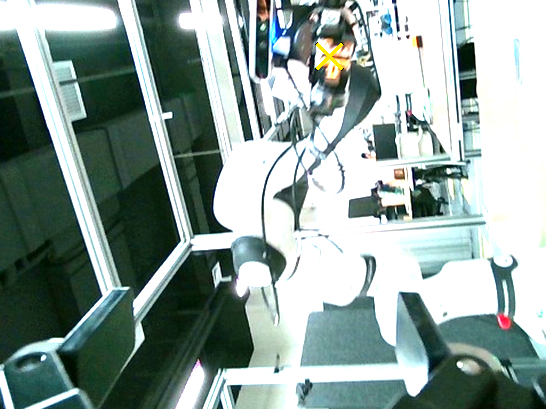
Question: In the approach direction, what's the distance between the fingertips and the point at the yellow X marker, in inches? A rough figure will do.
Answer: 15 inches forward.

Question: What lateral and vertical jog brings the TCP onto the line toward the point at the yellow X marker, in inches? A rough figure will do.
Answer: Move the gripper 2 inches to the right and 5 inches up.

